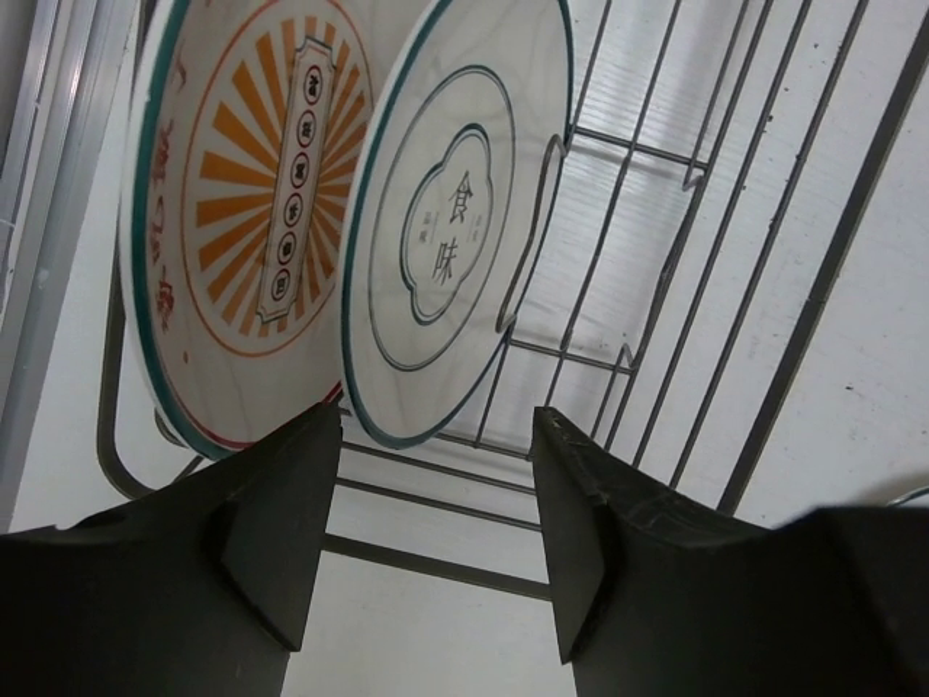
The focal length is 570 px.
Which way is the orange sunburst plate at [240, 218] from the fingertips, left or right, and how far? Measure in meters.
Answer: left: 0.060m
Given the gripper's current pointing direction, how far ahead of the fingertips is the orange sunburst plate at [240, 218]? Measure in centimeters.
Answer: 6.0cm
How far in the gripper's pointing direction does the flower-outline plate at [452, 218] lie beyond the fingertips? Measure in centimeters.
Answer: 9.6cm
